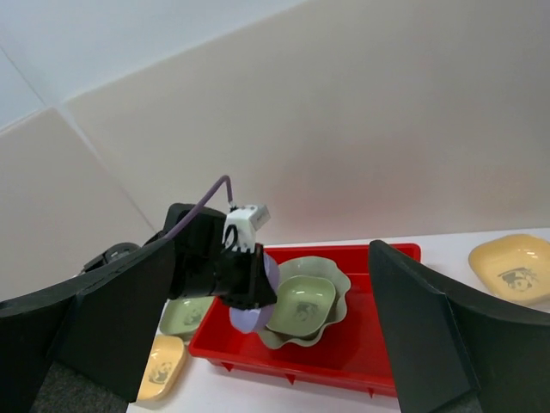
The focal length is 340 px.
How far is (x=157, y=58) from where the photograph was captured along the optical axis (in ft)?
2.332

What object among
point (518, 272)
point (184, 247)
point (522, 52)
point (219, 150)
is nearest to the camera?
point (184, 247)

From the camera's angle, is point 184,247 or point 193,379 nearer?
point 184,247

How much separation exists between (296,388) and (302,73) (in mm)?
579

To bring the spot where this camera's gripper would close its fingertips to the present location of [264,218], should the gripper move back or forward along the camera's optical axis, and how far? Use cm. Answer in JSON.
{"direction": "forward", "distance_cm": 35.9}

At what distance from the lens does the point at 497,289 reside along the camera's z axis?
23.99 inches

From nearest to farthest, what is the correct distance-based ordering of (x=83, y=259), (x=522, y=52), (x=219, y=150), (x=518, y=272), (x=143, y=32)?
(x=522, y=52) → (x=518, y=272) → (x=143, y=32) → (x=219, y=150) → (x=83, y=259)

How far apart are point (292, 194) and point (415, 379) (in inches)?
28.83

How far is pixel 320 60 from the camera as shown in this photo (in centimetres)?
60.2

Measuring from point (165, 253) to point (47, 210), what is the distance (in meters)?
0.865

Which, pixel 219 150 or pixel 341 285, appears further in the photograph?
pixel 219 150

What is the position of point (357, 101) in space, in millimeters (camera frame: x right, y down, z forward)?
(139, -190, 628)

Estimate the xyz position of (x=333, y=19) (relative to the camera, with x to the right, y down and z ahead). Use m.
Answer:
(0.084, -0.304, 0.552)

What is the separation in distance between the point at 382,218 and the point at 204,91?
49.0 cm

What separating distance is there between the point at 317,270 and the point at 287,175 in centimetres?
22.9

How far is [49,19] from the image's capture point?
0.729 m

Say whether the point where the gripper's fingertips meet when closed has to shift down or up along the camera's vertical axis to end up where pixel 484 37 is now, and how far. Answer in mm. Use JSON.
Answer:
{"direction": "up", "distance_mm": 271}

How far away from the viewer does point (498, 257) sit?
2.157ft

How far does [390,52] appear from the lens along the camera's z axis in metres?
0.558

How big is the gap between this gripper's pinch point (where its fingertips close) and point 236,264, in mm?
334

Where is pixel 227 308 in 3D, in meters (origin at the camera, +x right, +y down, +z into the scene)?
(-0.127, 0.239, 0.772)

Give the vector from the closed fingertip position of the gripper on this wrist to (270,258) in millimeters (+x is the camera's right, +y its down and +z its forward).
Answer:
(-14, 70, 405)

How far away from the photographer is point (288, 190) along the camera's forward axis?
82.0cm

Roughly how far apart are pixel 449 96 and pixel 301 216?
0.433m

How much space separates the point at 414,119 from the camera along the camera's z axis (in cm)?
61.7

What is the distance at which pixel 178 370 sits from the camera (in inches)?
28.43

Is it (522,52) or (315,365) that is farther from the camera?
(315,365)
